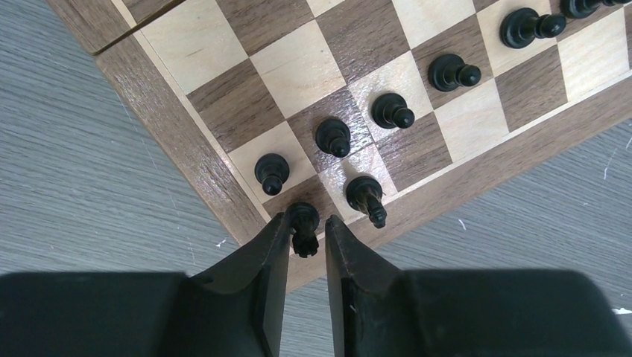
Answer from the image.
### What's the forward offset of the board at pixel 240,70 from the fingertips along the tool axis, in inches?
1.5

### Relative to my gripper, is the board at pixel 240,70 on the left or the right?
left

